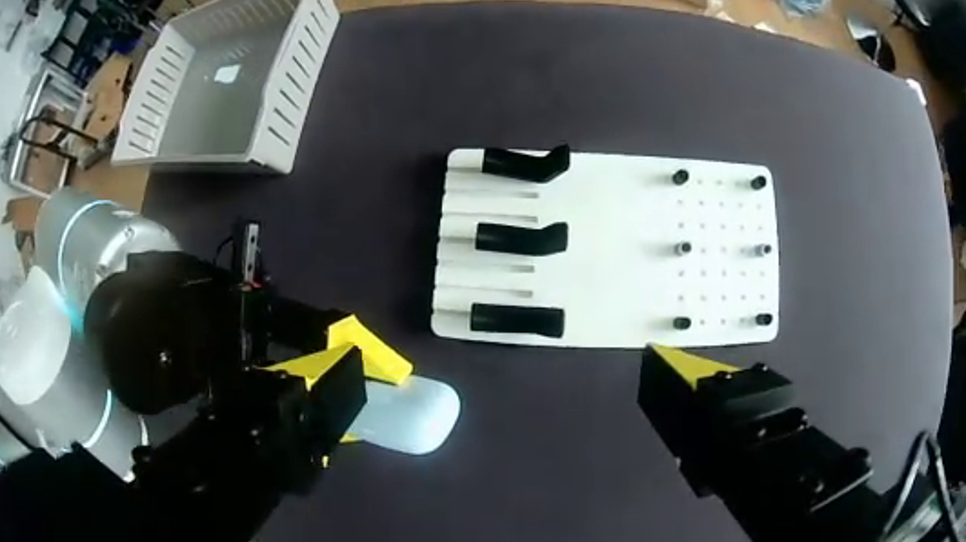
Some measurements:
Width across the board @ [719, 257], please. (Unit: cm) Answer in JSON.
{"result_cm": 15.8}
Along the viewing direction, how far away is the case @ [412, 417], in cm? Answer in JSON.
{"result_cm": 14.2}
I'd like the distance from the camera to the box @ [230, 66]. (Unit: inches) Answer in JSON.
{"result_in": 15.8}
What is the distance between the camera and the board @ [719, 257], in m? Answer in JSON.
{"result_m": 0.289}
